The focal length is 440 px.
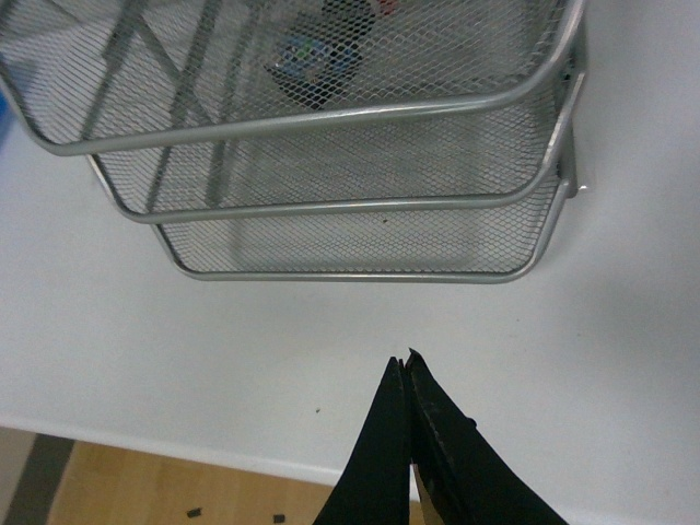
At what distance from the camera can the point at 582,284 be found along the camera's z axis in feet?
0.866

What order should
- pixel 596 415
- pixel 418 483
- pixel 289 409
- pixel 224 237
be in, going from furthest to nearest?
pixel 224 237
pixel 289 409
pixel 596 415
pixel 418 483

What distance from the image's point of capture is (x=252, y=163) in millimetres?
368

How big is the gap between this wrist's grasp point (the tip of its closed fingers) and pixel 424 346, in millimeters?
188

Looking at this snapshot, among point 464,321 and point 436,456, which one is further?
point 464,321

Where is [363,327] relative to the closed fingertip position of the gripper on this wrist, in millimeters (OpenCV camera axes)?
(1, 18, 198)

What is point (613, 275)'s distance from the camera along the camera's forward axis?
261 millimetres

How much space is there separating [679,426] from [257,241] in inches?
11.60

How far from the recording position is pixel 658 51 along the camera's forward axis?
30.0cm

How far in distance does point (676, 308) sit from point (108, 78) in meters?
0.340

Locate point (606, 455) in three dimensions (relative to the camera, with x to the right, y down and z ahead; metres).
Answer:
(0.137, 0.101, 0.232)

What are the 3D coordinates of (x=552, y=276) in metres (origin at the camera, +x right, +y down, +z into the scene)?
(0.126, 0.005, 0.271)

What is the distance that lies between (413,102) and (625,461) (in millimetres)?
215

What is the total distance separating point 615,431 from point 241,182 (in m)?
0.315

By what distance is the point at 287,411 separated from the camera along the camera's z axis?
0.296 metres

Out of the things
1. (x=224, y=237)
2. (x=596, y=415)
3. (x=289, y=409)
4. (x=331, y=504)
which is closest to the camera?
(x=331, y=504)

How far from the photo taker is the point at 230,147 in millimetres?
379

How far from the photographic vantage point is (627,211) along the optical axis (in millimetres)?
270

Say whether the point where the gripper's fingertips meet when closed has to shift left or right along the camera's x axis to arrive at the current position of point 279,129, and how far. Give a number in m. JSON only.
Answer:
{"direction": "left", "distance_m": 0.038}

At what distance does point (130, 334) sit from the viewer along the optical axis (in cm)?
36.4

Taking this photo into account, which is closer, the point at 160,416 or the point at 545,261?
the point at 545,261

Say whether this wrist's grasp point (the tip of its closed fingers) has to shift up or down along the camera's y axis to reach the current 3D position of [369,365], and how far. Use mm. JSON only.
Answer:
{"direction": "down", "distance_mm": 42}

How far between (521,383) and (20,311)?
1.485 feet

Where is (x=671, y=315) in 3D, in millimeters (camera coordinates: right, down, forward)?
(181, 27, 244)

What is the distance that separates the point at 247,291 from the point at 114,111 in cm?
15.4

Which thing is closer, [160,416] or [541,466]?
[541,466]

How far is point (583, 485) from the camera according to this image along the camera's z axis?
9.06 inches
